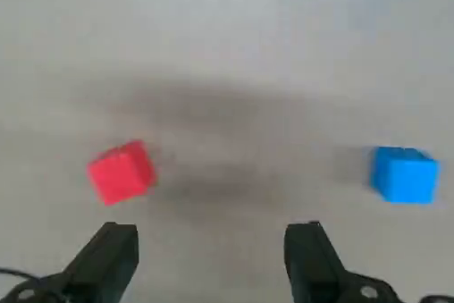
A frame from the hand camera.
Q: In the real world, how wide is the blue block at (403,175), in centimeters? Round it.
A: 5 cm
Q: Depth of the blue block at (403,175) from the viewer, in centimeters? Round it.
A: 26 cm
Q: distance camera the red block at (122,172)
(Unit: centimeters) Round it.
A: 26 cm
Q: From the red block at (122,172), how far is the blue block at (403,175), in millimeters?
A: 210 mm
